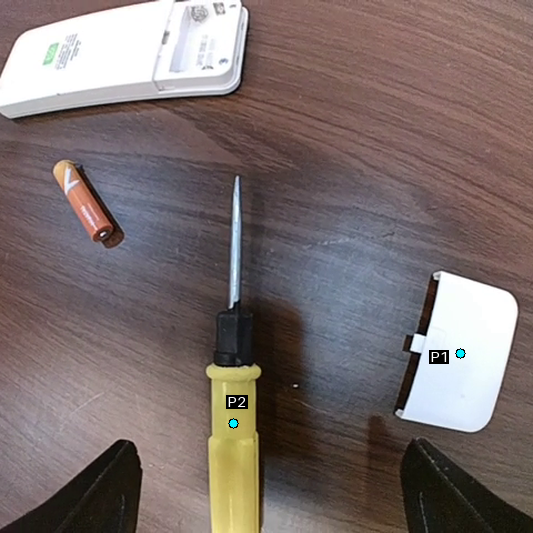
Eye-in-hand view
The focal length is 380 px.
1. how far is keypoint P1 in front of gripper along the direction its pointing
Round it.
3cm
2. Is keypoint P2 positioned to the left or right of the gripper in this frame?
left
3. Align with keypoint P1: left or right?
right
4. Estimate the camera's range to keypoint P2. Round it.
12cm
